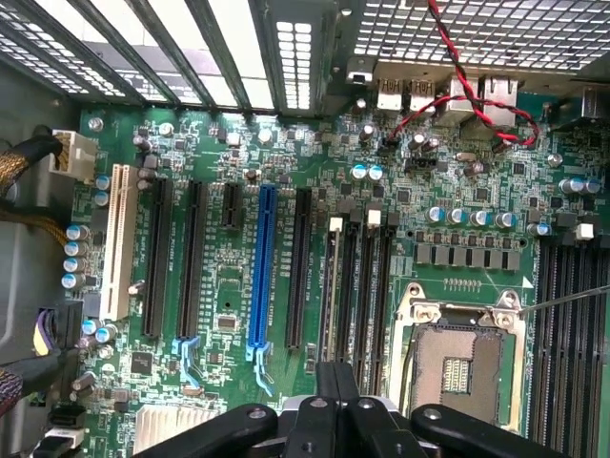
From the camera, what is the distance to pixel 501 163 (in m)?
0.220

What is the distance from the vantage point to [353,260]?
0.712ft

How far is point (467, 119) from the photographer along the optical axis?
20.6 cm

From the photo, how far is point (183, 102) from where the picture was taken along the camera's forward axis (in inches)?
8.43

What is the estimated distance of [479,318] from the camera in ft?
0.711

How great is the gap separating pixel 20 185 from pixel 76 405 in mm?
128

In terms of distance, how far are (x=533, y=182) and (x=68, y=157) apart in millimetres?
260

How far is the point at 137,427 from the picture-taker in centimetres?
21.1

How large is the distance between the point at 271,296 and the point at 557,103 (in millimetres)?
197

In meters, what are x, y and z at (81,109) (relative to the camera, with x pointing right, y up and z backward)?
(-0.133, 0.074, -0.221)

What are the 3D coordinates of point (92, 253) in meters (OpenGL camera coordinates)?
(-0.123, -0.012, -0.217)

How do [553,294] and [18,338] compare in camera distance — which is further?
[553,294]

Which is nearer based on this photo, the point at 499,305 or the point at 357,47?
the point at 357,47

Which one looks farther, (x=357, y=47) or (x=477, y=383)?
(x=477, y=383)

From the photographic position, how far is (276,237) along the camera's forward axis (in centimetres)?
21.9

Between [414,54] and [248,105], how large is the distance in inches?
3.58

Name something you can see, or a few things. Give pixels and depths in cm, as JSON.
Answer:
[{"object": "ram", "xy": [333, 276], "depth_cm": 21.6}, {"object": "open CPU socket", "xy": [457, 358], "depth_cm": 21.5}]

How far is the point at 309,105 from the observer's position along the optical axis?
0.202 metres
